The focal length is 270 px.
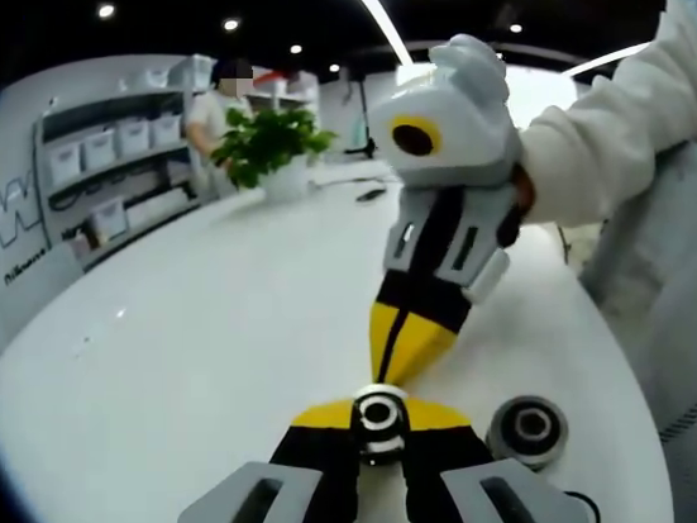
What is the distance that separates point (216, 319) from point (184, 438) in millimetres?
138

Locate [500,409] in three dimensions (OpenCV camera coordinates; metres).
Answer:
(0.074, 0.073, 0.103)

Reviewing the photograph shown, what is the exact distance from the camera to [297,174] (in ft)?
2.428

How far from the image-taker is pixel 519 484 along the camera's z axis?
3.7 centimetres

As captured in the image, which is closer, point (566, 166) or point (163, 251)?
point (566, 166)

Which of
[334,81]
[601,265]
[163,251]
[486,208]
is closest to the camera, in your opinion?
[486,208]

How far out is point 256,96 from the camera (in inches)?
111.79

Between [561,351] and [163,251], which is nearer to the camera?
[561,351]

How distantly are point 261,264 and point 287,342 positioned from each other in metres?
0.184

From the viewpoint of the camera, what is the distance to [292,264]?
0.342 m

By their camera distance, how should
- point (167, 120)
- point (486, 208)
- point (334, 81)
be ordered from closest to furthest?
point (486, 208), point (167, 120), point (334, 81)

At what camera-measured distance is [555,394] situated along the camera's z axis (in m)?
0.112

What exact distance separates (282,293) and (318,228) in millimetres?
212

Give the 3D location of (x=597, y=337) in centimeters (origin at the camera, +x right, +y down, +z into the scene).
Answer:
(19.4, 5.8, 13.6)

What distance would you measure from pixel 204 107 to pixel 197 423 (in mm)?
1540

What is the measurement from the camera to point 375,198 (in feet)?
2.027

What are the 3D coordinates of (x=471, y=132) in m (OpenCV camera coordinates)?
(0.056, -0.062, 0.108)

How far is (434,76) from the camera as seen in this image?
0.344 feet

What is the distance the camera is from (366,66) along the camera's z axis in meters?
4.385

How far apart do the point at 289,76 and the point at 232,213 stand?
402.6 centimetres

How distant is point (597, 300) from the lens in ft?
0.628

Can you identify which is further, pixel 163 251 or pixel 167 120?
pixel 167 120
